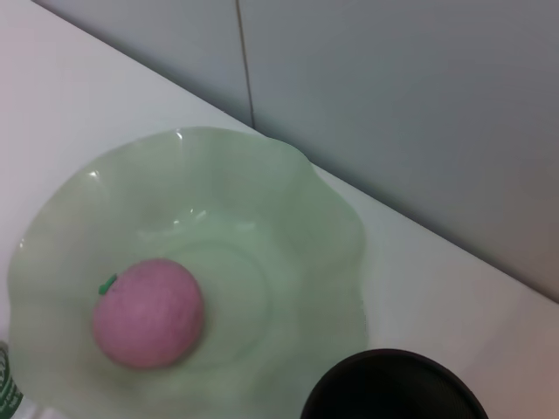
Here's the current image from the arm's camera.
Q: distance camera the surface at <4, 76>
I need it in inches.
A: approx. 18.8 inches
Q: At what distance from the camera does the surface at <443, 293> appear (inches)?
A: approx. 14.2 inches
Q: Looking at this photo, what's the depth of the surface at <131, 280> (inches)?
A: approx. 12.2 inches
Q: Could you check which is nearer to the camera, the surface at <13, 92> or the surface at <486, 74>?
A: the surface at <486, 74>
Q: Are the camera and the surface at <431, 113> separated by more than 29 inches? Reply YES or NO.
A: NO
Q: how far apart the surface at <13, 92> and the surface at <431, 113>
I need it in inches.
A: approx. 14.2 inches
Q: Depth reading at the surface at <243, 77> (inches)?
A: approx. 15.9 inches
